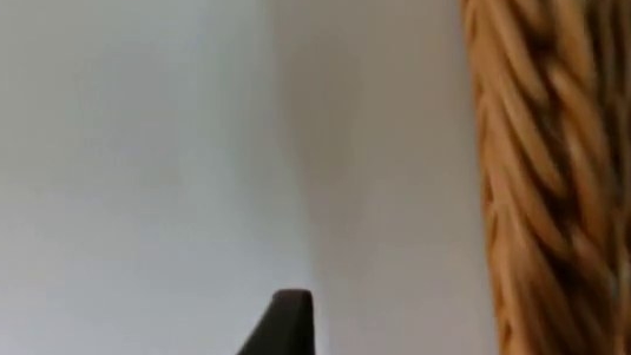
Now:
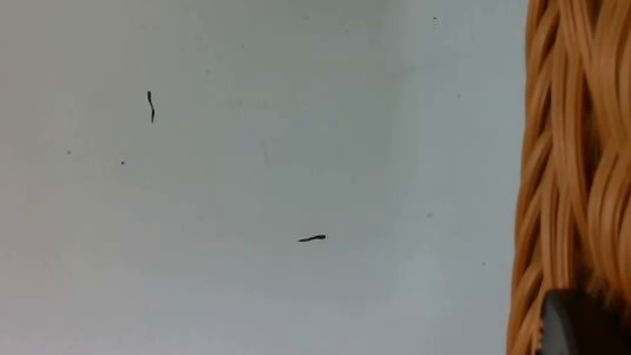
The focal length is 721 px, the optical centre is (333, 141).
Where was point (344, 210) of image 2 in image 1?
out of view
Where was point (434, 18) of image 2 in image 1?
out of view
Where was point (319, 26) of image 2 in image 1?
out of view
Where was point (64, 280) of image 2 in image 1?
out of view
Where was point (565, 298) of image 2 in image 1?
on the gripper
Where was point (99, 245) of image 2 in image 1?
out of view
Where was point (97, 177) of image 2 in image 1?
out of view
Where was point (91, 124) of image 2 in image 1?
out of view
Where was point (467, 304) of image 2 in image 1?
out of view
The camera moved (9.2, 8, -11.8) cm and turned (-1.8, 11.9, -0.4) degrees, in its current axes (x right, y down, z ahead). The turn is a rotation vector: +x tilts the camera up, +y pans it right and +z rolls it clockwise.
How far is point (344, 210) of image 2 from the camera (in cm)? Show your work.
In image 1: out of view, so can't triangulate
Depth by eye ≈ 36.2 cm
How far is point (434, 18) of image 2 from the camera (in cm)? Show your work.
In image 1: out of view, so can't triangulate
Depth by eye ≈ 37.2 cm
